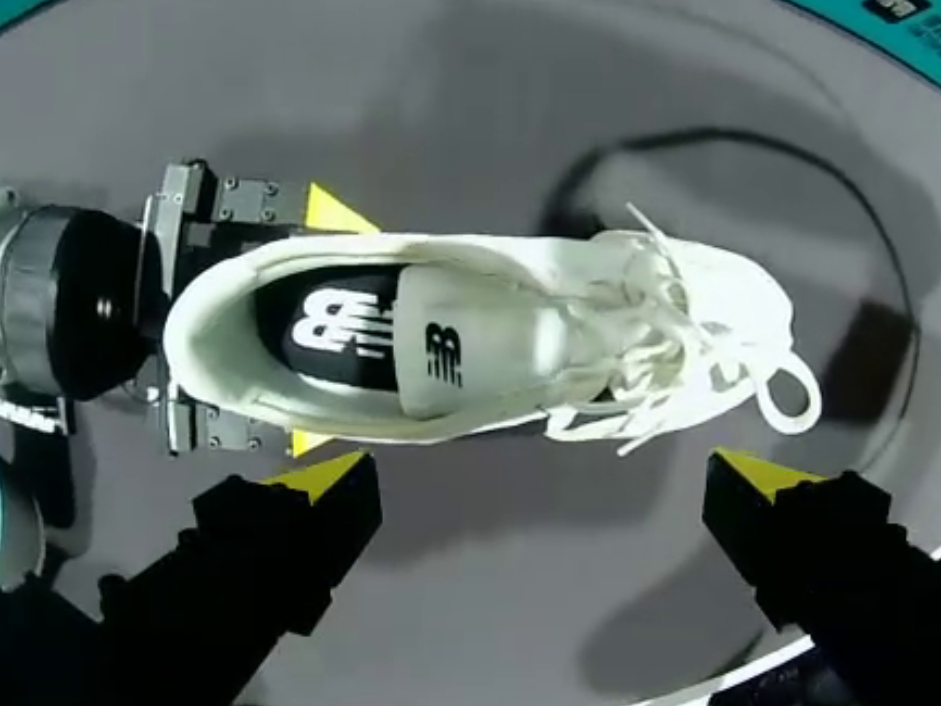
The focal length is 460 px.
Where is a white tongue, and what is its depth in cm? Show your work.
Location: (477, 337)
Edge pixels: (483, 274), (483, 402)
Size in pixels = 402 − 274 = 128 px
Real size ≈ 4.8 cm
Distance from the camera = focal length × real size / size in pixels = 460 × 4.8 / 128 = 17.2 cm
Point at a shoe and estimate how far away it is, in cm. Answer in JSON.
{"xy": [622, 335], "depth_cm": 17.9}
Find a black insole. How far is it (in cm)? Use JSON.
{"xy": [327, 316], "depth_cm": 18.9}
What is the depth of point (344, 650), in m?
0.229
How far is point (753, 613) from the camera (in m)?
0.300
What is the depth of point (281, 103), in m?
0.220
